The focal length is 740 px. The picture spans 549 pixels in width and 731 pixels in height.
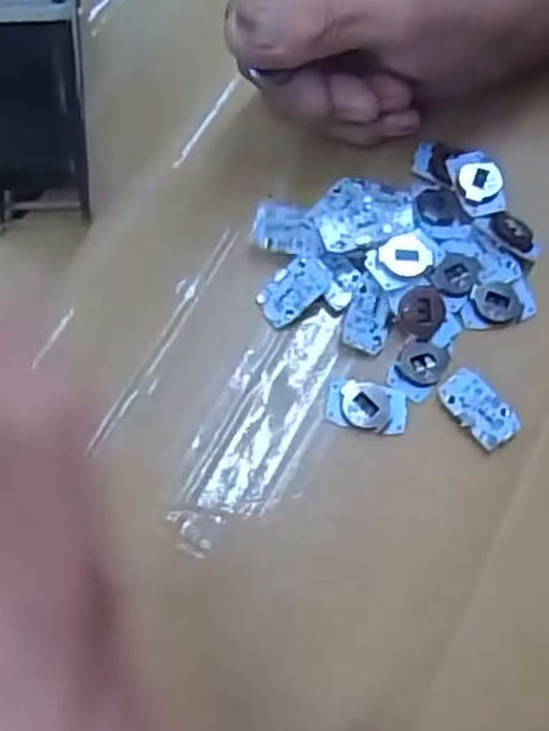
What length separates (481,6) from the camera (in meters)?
0.261

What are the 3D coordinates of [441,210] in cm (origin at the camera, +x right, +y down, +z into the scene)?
(6.8, -6.3, 30.2)

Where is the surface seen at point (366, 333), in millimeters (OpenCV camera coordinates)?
(35, -13, 287)

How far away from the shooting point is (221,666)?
0.877ft

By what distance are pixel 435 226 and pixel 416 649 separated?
0.532 ft

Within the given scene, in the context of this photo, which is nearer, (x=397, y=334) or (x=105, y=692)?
(x=105, y=692)

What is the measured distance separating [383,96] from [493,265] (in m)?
0.080

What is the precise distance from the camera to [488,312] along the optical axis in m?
0.296

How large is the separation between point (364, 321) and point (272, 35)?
10.9cm

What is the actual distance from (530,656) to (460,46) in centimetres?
22.3

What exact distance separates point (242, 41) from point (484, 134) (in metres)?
0.134

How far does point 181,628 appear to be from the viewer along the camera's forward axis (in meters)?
0.268

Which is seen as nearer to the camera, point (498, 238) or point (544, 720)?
point (544, 720)

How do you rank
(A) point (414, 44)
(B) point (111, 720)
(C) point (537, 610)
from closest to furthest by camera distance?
1. (B) point (111, 720)
2. (A) point (414, 44)
3. (C) point (537, 610)

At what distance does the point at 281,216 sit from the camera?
11.59 inches

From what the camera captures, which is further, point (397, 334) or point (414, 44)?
point (397, 334)

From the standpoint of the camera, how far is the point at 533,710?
27.0 cm

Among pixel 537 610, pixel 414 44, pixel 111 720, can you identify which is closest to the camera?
pixel 111 720

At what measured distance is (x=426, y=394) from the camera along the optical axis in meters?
0.285

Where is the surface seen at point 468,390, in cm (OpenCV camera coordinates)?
(7.3, 0.9, 28.3)

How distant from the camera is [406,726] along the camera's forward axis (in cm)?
26.9

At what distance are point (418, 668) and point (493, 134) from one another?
222 mm

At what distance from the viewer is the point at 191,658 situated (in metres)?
0.264
